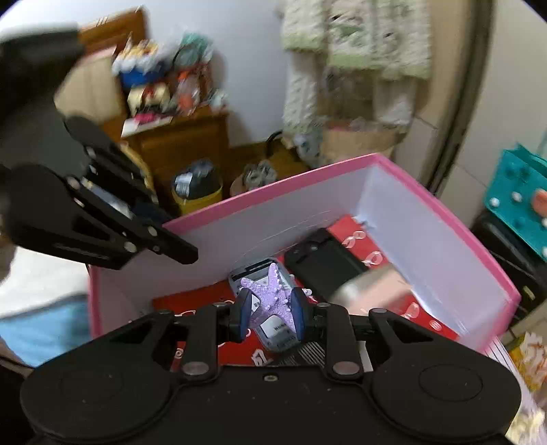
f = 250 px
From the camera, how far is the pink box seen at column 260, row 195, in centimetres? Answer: Around 20.9cm.
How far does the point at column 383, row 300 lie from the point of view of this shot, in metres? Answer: 0.174m or so.
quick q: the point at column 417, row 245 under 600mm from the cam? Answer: yep
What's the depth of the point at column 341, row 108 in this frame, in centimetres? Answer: Estimated at 126.1cm.
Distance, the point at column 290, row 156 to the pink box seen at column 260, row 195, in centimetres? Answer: That's roughly 154.1cm.
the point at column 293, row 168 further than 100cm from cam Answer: yep
